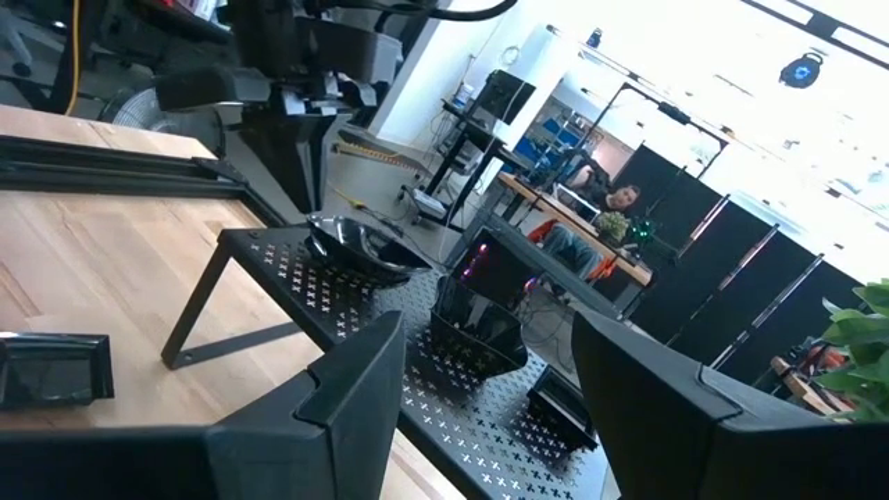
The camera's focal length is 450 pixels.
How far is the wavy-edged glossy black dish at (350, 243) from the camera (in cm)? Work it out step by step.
Physical size ≈ 9.3 cm
Opposite edges: (312, 227), (415, 274)
Size in the image = √((415 - 312)² + (274 - 227)²) = 113 px
Distance from the camera = focal length × physical size / size in the image = 450 × 9.3 / 113 = 37.0 cm
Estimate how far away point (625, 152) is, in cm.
408.8
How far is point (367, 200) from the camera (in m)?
3.53
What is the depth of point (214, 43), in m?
3.14
